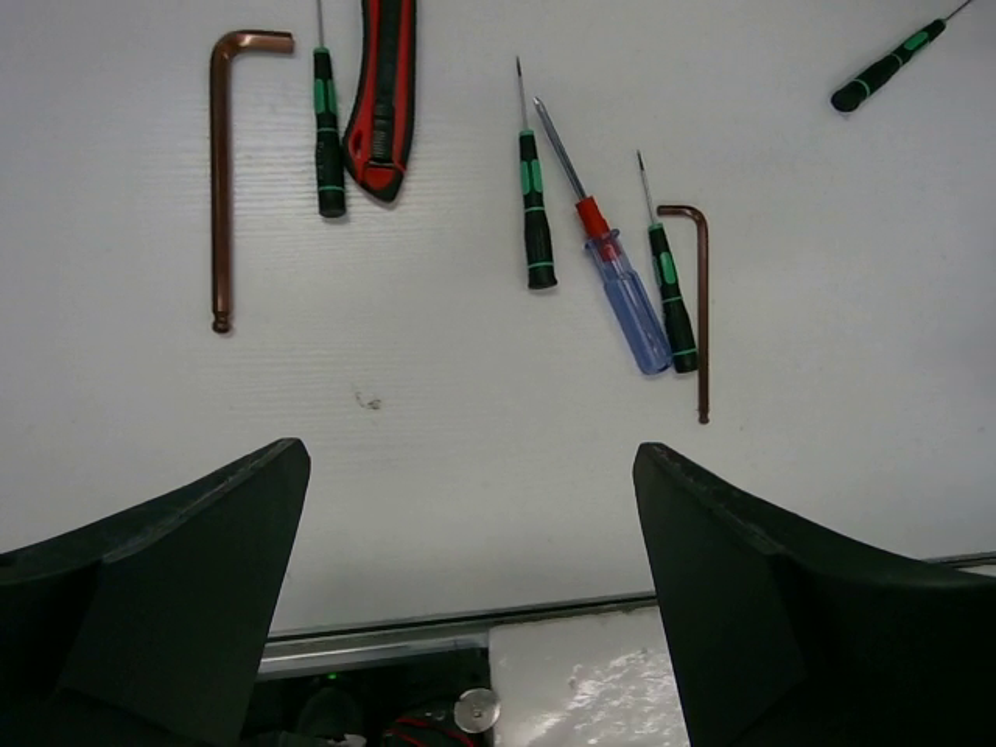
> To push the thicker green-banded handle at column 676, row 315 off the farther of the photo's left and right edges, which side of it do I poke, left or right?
Right
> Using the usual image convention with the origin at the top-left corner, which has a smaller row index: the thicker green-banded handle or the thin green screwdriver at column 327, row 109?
The thin green screwdriver
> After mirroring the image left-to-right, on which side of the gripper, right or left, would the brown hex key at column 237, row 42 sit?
Right
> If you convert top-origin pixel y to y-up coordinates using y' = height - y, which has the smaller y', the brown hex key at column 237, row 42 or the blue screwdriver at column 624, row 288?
The blue screwdriver
